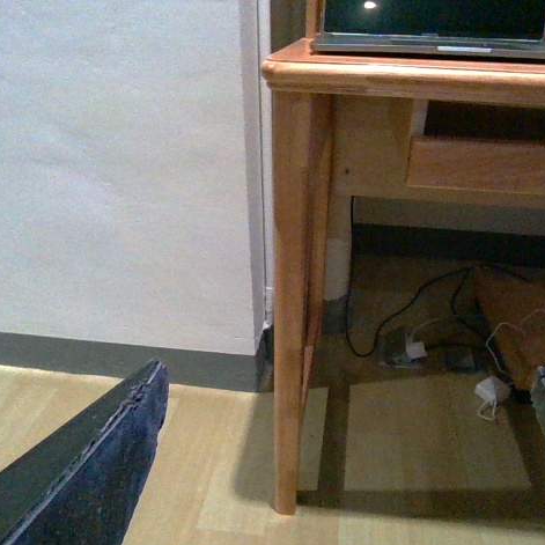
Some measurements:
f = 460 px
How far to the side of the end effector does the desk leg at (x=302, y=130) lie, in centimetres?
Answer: 1.4 centimetres left
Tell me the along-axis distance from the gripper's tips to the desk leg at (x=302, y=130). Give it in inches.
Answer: 15.2 inches
